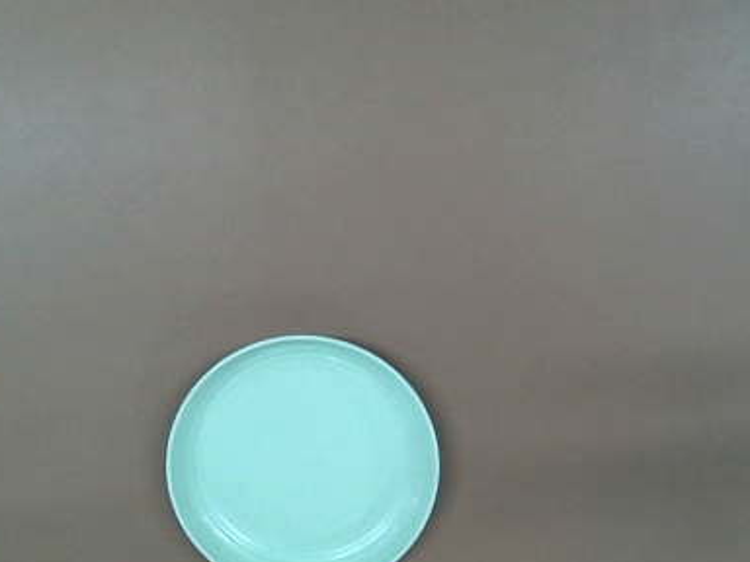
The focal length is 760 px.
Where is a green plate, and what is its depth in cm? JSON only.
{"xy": [303, 465], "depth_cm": 57.1}
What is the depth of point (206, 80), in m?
0.532
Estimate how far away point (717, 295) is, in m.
0.561
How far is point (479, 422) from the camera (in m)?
0.573
